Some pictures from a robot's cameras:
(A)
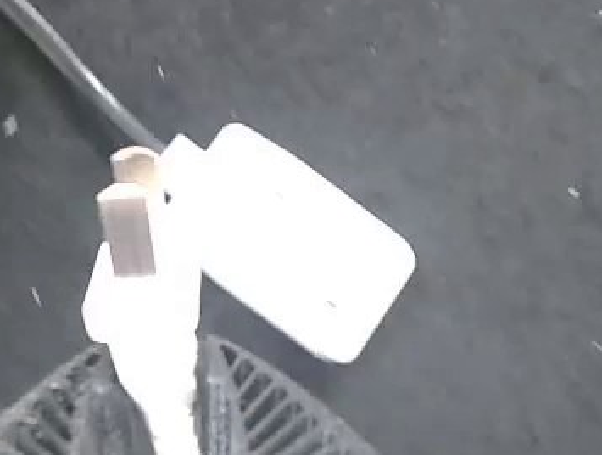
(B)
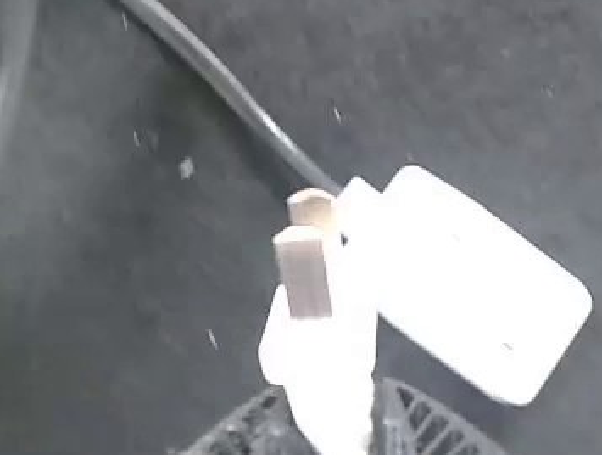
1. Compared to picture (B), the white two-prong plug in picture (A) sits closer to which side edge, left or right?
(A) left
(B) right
A
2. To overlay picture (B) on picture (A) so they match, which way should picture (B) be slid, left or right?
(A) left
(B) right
A
